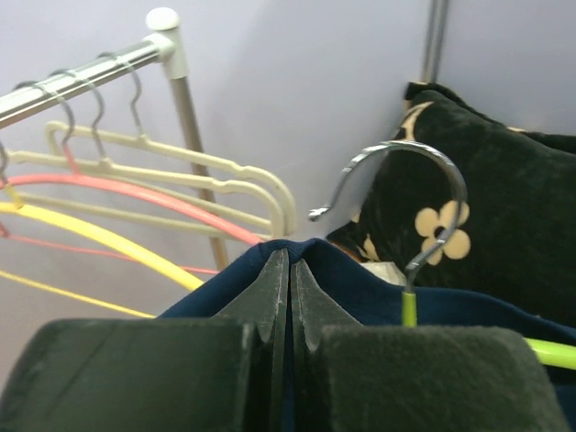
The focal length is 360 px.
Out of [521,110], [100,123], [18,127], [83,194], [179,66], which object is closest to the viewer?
[179,66]

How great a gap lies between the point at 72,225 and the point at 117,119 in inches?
12.52

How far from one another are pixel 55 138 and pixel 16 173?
79 millimetres

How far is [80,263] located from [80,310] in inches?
4.11

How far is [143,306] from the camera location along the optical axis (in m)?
0.733

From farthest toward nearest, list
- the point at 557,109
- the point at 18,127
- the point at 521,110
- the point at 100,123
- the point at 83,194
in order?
the point at 521,110 > the point at 557,109 > the point at 83,194 > the point at 100,123 > the point at 18,127

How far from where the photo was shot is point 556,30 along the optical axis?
56.7cm

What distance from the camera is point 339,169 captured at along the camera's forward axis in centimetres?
82.8

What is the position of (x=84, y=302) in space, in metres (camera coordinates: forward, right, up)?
(0.652, -0.371, -0.158)

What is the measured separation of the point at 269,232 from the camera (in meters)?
0.345

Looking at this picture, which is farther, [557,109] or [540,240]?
[557,109]

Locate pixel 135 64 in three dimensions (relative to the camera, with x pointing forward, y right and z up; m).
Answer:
(0.332, -0.142, 0.140)

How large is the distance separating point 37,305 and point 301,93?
23.48 inches

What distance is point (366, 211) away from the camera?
2.562ft

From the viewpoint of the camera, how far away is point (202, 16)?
519mm

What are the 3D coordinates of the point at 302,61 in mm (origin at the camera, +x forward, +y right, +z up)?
(636, 25, 274)

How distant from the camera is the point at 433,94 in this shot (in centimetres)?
74.6

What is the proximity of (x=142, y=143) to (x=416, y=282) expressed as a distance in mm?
554

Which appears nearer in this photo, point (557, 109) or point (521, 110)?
point (557, 109)

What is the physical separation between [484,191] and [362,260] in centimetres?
33.1

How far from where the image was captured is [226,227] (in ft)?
1.024

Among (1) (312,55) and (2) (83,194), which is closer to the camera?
(2) (83,194)

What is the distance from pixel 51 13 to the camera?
1.428 ft
